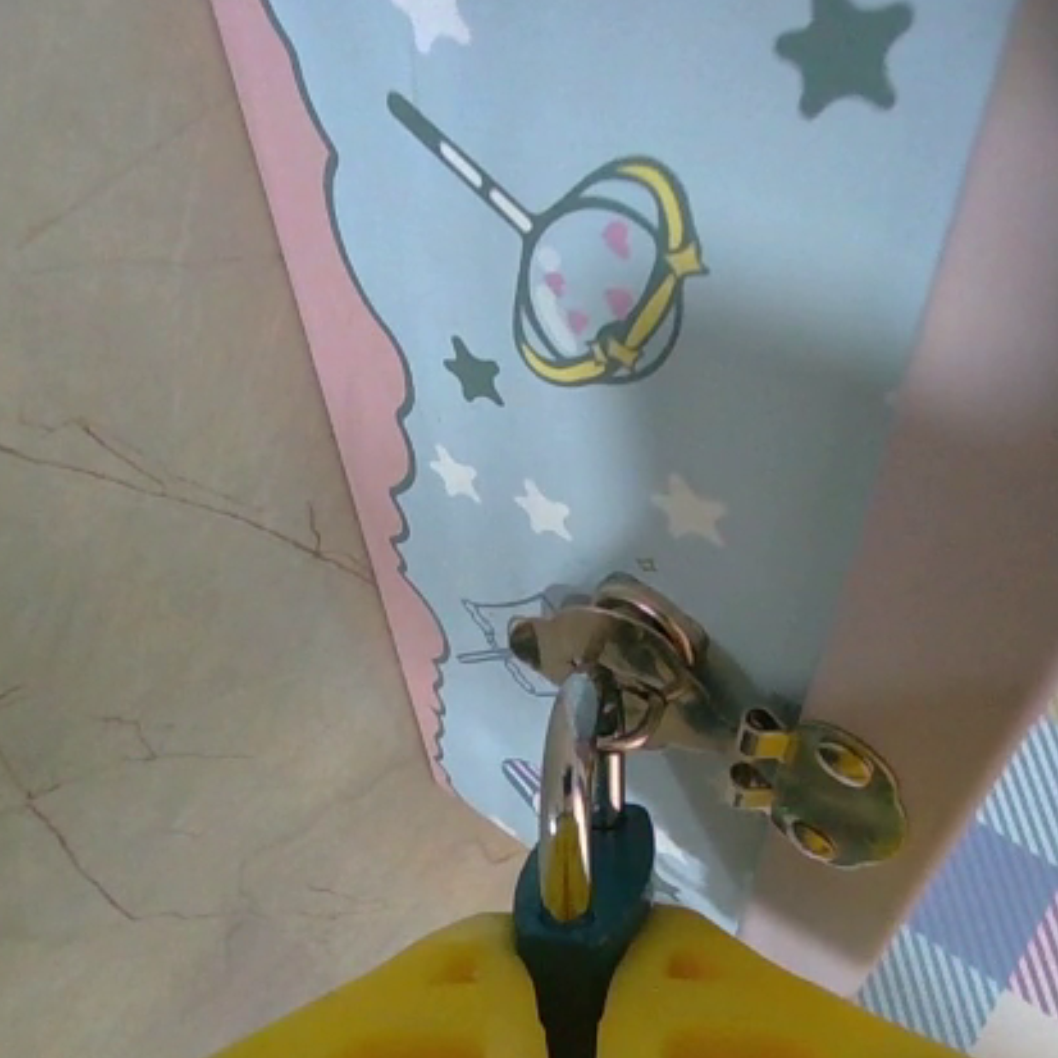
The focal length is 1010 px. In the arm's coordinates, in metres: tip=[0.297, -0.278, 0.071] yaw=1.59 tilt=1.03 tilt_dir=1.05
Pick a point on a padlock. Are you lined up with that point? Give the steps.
Padlock: pixel (590, 874)
Spot straight below the gripper: (183, 702)
Gap right in the image ≈ 0.004 m
Gap up in the image ≈ 0.012 m, ignoring height (the point only appears below the landing spot because of the viewpoint)
Image right, in the arm's axes = (cos(yaw), sin(yaw)) = (cos(1.59), sin(1.59)) = (-0.019, 1.000)
Image up, in the arm's axes = (-sin(yaw), cos(yaw)) = (-1.000, -0.019)
Move = gap right × image right + gap up × image up = 0.004 × (-0.019, 1.000) + 0.012 × (-1.000, -0.019) = (-0.012, 0.004) m
New position = tip + move = (0.297, -0.278) + (-0.012, 0.004) = (0.285, -0.274) m
Distance to move = √((-0.012)² + 0.004²) = 0.013 m
Lined up (within 0.02 m)? 0.013 < 0.02, so yes
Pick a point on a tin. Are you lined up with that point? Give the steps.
Tin: pixel (731, 234)
Spot straight below the gripper: (183, 702)
Gap right in the image ≈ 0.025 m
Gap up in the image ≈ 0.061 m
Image right, in the arm's axes = (cos(yaw), sin(yaw)) = (cos(1.59), sin(1.59)) = (-0.019, 1.000)
Image up, in the arm's axes = (-sin(yaw), cos(yaw)) = (-1.000, -0.019)
Move = gap right × image right + gap up × image up = 0.025 × (-0.019, 1.000) + 0.061 × (-1.000, -0.019) = (-0.061, 0.024) m
New position = tip + move = (0.297, -0.278) + (-0.061, 0.024) = (0.236, -0.254) m
Distance to move = √((-0.061)² + 0.024²) = 0.066 m
Lined up (within 0.02 m)? 0.066 ≥ 0.02, so no
